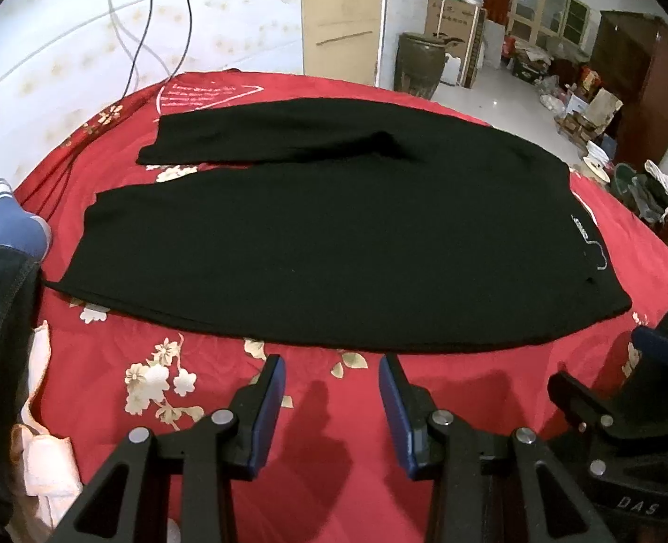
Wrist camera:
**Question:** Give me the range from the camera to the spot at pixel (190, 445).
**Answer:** Around 6.0 cm

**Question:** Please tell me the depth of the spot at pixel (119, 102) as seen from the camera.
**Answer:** Around 35.9 cm

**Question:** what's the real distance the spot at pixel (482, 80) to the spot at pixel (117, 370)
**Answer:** Around 368.3 cm

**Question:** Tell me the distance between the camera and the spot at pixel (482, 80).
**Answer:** Around 242.1 cm

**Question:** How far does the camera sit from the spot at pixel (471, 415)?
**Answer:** Around 16.2 cm

